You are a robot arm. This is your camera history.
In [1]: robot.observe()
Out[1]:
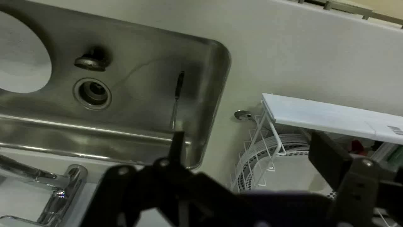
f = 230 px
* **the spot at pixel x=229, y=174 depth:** 70.8 cm
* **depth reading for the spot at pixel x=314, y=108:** 49.2 cm
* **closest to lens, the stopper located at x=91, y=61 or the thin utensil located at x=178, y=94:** the stopper
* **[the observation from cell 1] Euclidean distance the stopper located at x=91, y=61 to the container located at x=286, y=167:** 57.7 cm
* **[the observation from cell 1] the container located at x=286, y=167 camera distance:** 56.8 cm
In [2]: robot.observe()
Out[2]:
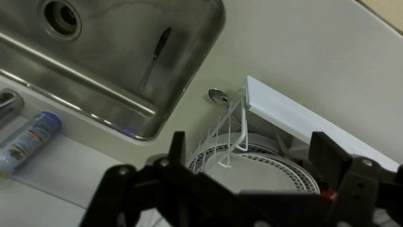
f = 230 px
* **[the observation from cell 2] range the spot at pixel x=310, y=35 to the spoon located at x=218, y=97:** 19.7 cm
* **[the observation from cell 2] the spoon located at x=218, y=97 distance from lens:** 47.1 cm
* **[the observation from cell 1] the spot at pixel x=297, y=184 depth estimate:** 60.3 cm
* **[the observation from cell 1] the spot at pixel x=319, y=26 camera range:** 46.5 cm
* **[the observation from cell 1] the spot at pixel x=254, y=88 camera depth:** 54.0 cm
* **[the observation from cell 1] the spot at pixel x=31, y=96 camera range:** 73.7 cm
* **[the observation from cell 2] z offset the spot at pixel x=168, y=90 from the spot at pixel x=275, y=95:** 23.9 cm
